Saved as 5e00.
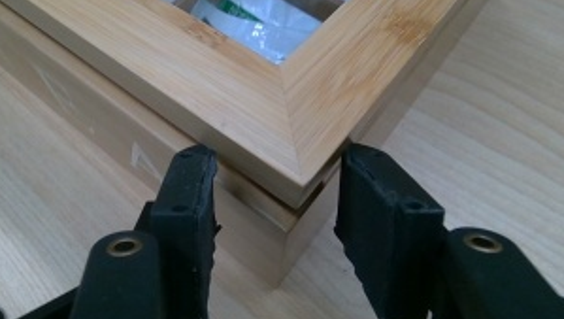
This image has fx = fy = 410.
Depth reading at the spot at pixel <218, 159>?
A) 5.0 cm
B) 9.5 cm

B

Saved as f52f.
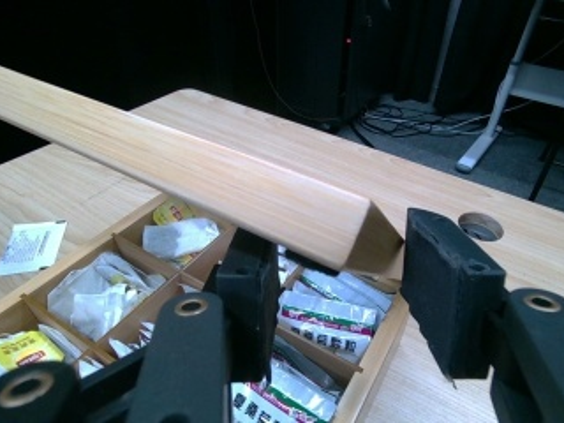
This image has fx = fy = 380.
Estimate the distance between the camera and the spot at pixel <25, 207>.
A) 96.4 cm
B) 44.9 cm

B

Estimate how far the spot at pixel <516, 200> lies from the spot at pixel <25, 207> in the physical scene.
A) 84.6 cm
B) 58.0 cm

B

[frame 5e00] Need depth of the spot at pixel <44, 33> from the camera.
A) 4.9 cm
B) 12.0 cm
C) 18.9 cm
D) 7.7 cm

B

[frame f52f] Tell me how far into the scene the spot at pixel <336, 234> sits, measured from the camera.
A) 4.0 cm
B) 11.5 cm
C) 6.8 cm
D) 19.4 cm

C

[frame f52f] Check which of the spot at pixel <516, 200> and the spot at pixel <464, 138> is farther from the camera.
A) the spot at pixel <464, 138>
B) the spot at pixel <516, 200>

A

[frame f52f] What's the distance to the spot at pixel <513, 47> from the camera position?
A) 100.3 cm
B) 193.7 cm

B

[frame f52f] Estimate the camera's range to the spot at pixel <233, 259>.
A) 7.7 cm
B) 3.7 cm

A

